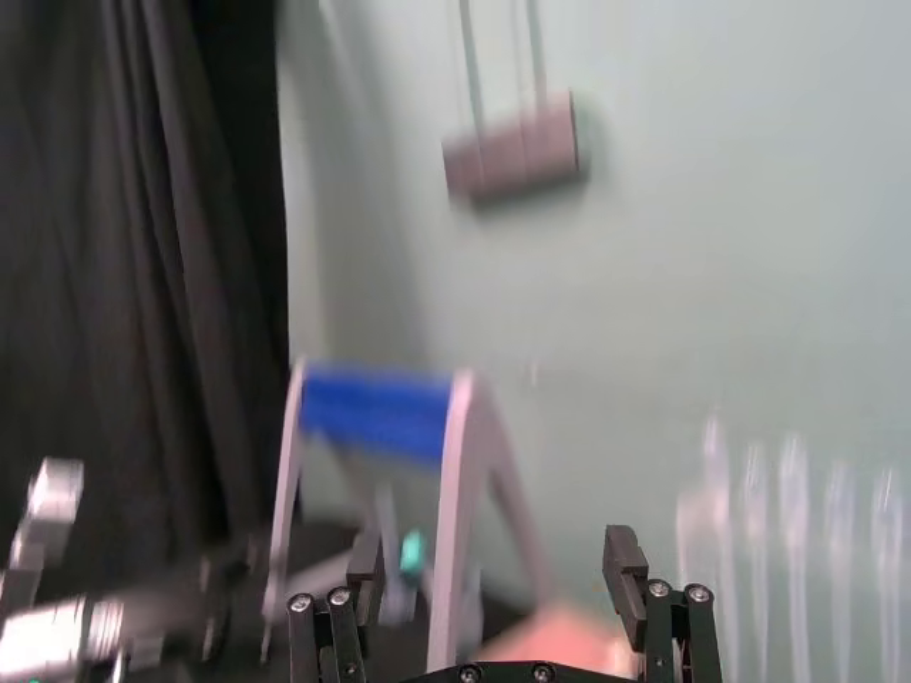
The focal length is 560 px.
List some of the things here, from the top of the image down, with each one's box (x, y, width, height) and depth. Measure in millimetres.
1. black curtain: [0, 0, 288, 596]; 1033 mm
2. blue and white stand: [263, 360, 291, 312]; 443 mm
3. clear plastic tube: [779, 435, 32, 248]; 339 mm
4. clear plastic tube: [742, 444, 27, 239]; 360 mm
5. clear plastic tube: [826, 462, 29, 221]; 602 mm

